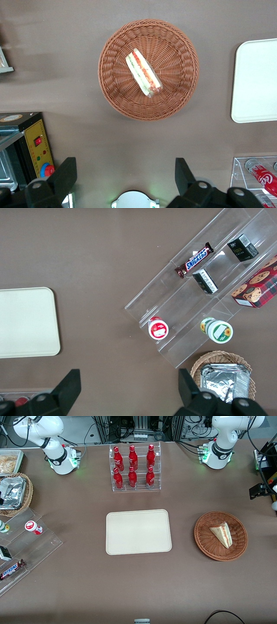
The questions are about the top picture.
Operator: What's the basket located at (177, 93)'s width?
Robot: Best guess: 28.9 cm.
Operator: which is deeper the sandwich located at (143, 72) or the basket located at (177, 93)
Robot: It would be the basket.
Operator: How much distance lies between the sandwich located at (143, 72) and the basket located at (177, 93), point to point?
Robot: Just about 14.9 cm.
